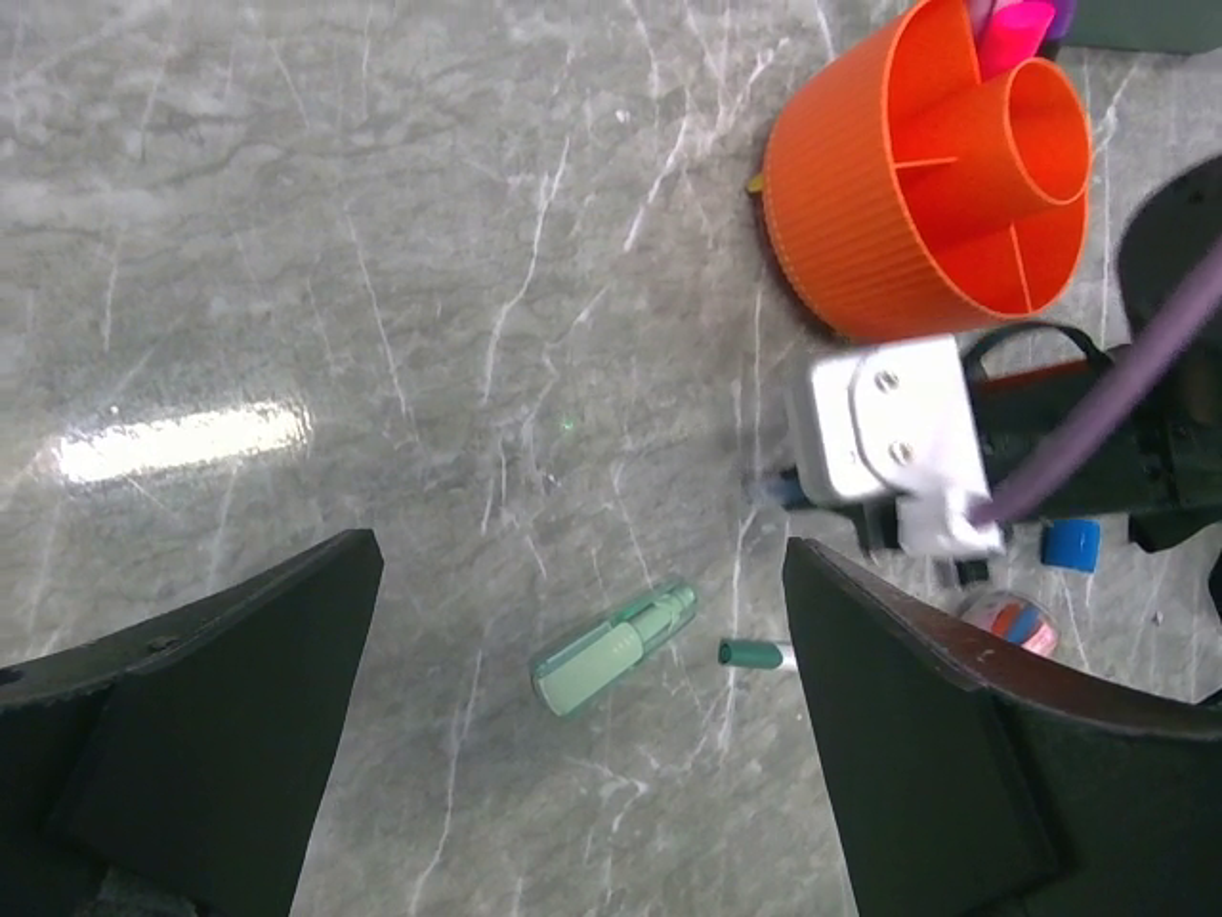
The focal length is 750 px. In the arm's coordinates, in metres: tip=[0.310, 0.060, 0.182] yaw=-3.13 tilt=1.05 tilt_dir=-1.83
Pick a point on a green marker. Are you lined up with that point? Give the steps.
Green marker: at (569, 677)
Where the gripper would land if it went straight down: (418, 546)
Error right in the image ≈ 0.063 m
Error up in the image ≈ -0.055 m
Image right, in the arm's axes = (cos(yaw), sin(yaw)) = (cos(-3.13), sin(-3.13)) = (-1.000, -0.012)
Image up, in the arm's axes = (-sin(yaw), cos(yaw)) = (0.012, -1.000)
Move = error right × image right + error up × image up = 0.063 × (-1.000, -0.012) + (-0.055) × (0.012, -1.000) = (-0.064, 0.054) m
Target = tip + move = (0.310, 0.060) + (-0.064, 0.054) = (0.246, 0.114) m
Distance to move = √((-0.064)² + 0.054²) = 0.084 m
Lined up (within 0.02 m)? 0.084 ≥ 0.02, so no
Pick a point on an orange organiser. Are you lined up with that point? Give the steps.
Orange organiser: at (923, 182)
Where the gripper would land if it went straight down: (418, 546)
Error right in the image ≈ 0.203 m
Error up in the image ≈ 0.165 m
Image right, in the arm's axes = (cos(yaw), sin(yaw)) = (cos(-3.13), sin(-3.13)) = (-1.000, -0.012)
Image up, in the arm's axes = (-sin(yaw), cos(yaw)) = (0.012, -1.000)
Move = error right × image right + error up × image up = 0.203 × (-1.000, -0.012) + 0.165 × (0.012, -1.000) = (-0.201, -0.167) m
Target = tip + move = (0.310, 0.060) + (-0.201, -0.167) = (0.109, -0.107) m
Distance to move = √((-0.201)² + (-0.167)²) = 0.261 m
Lined up (within 0.02 m)? 0.261 ≥ 0.02, so no
